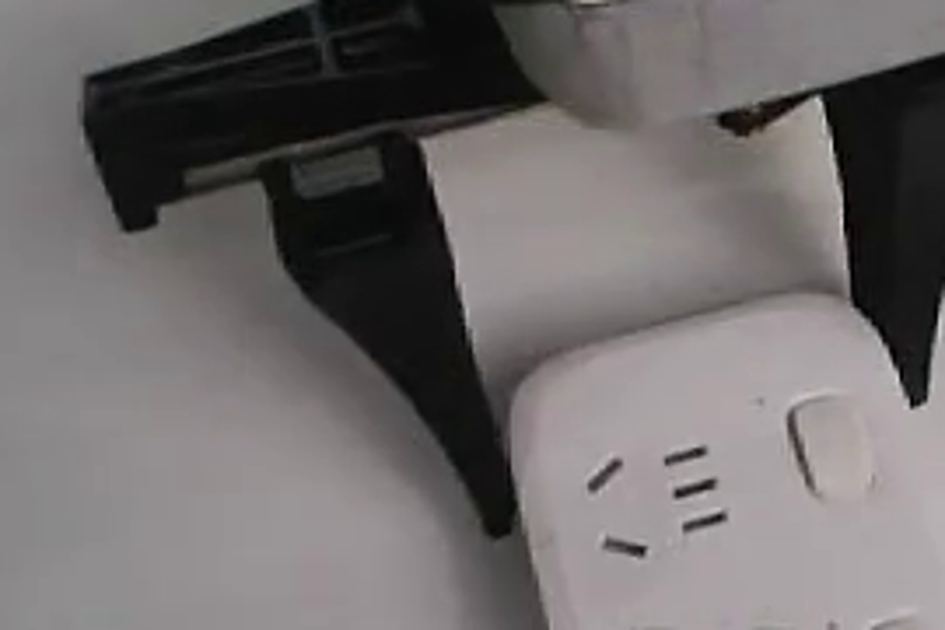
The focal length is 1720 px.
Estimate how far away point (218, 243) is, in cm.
35.6
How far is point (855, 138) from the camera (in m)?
0.294
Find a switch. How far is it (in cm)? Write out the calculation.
Position in the image: (827, 428)
Endpoints: (819, 401), (851, 497)
Size in pixels = √((851 - 819)² + (497 - 401)²) = 101 px
Actual size ≈ 1.8 cm
Depth = focal length · actual size / size in pixels = 1720 · 1.8 / 101 = 30.7 cm
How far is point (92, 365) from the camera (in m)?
0.344
